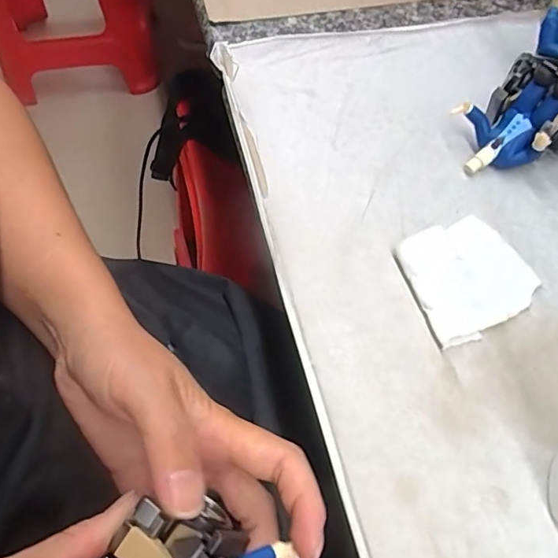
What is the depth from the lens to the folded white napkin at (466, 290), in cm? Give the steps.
Opposite edges: (425, 228), (480, 338)
Physical size across the view ~ 6.1 cm
Apparent size = sqrt((480 - 425)**2 + (338 - 228)**2) = 123 px
Focal length ~ 500 px
Depth = focal length * physical size / apparent size = 500 * 6.1 / 123 = 24.8 cm
